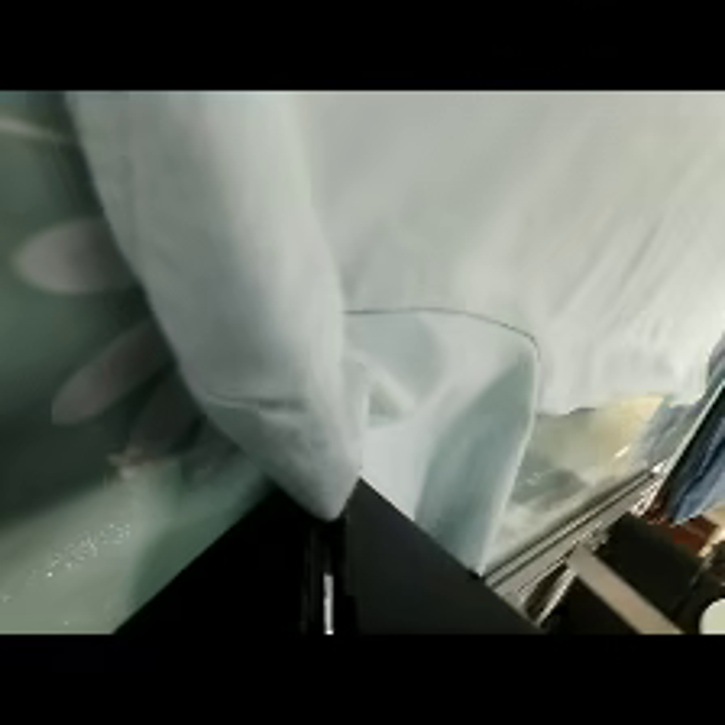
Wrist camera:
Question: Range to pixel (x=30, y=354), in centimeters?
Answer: 11.6cm

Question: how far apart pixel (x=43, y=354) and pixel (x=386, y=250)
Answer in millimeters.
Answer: 84mm

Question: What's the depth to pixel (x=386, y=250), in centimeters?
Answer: 17.5cm

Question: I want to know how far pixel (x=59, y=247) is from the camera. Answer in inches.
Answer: 4.3in

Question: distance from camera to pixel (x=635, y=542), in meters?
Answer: 0.616m

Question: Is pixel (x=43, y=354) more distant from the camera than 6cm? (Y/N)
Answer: Y

